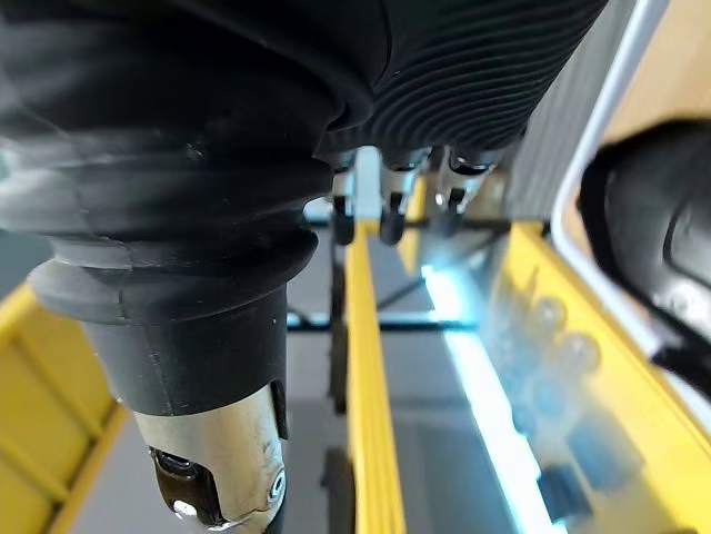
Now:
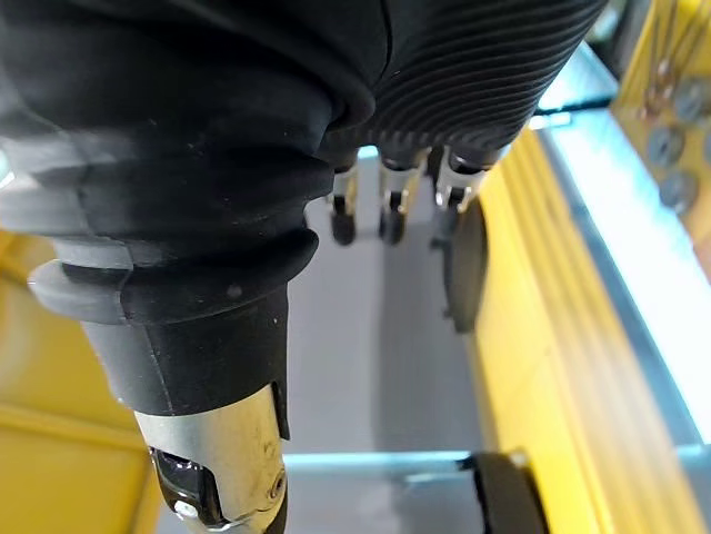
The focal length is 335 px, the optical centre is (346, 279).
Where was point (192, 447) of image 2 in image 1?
on the gripper
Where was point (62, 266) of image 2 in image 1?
on the gripper
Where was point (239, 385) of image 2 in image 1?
on the gripper
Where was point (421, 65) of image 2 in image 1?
on the gripper
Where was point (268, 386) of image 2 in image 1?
on the gripper
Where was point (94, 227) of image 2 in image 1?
on the gripper
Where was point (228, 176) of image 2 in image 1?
on the gripper
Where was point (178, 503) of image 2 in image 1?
on the gripper
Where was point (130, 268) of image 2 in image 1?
on the gripper
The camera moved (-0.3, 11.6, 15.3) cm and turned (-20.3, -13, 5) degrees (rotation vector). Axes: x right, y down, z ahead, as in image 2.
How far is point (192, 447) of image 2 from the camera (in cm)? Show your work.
Same point in image 1: it moves with the camera, so can't triangulate
Depth by eye ~ 7.9 cm
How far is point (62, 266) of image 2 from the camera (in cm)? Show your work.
Same point in image 1: it moves with the camera, so can't triangulate
Depth by eye ~ 5.9 cm
